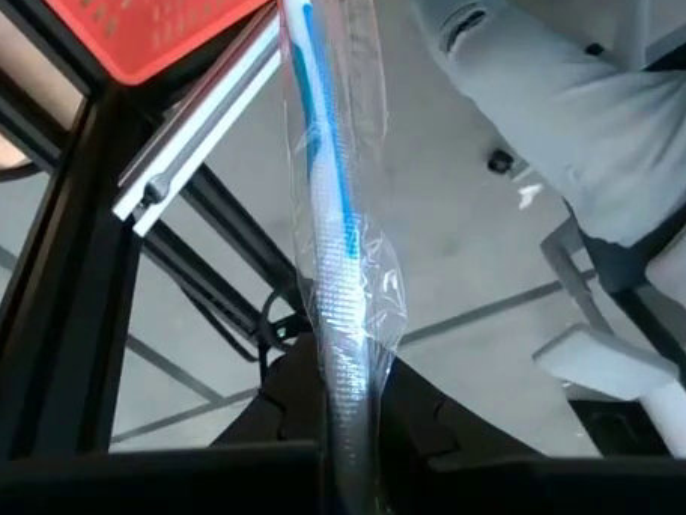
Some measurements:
distance from the wrapped blue toothbrush at <348, 398> to point <196, 399> is roughly 235.6 centimetres
distance from point <209, 211> to point <245, 326> is roughly 11.8 centimetres
distance from point <542, 110> to point <170, 333> is roughly 154.9 centimetres
distance from point <435, 199> to point <494, 158> is roughly 21.9 centimetres
